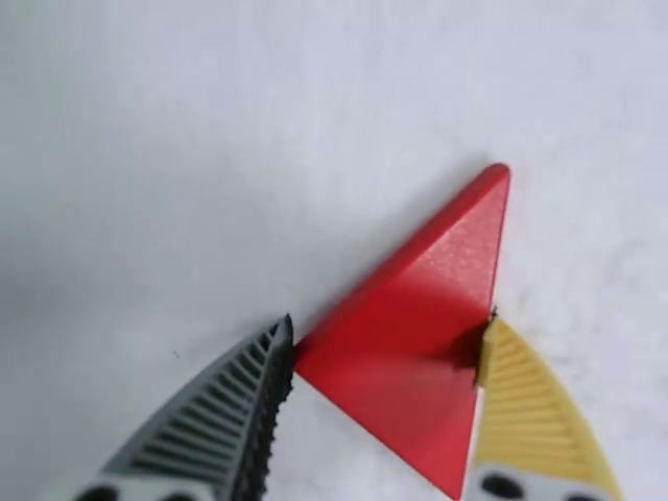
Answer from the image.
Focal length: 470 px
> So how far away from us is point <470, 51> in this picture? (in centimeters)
Depth: 9.5 cm.
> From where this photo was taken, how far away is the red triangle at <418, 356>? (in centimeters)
Around 11.3 cm.
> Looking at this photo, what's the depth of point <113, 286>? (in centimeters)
That's 11.6 cm.
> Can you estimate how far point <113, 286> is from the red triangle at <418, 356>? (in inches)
It's about 3.0 in.
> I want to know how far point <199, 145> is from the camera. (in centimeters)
Roughly 10.3 cm from the viewpoint.
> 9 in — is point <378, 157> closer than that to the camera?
Yes
